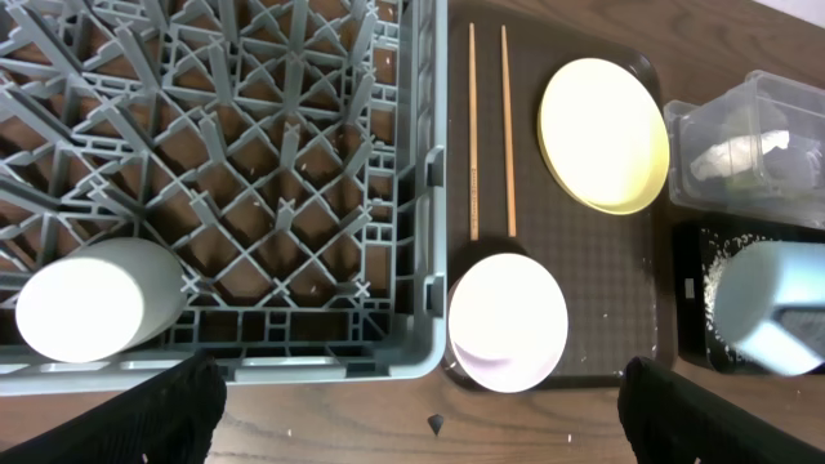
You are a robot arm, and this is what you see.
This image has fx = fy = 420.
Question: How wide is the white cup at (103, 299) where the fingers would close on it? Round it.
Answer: Roughly 2 inches

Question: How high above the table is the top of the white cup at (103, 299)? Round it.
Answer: Roughly 4 inches

